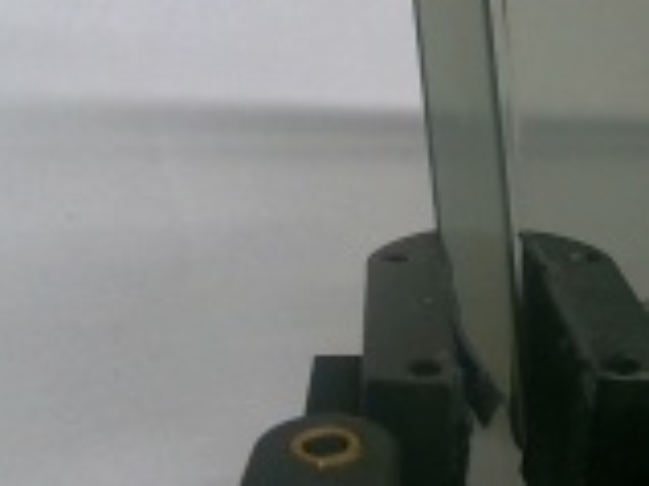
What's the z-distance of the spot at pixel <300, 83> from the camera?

186 mm.

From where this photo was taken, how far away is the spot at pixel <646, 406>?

75 mm.

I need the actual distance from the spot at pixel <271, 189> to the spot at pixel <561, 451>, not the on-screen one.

95 mm.

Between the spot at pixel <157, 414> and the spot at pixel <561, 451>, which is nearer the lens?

The spot at pixel <561, 451>.

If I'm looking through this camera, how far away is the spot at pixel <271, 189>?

166 mm.

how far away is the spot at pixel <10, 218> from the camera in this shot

139 mm.

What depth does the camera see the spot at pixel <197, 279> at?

147 mm.

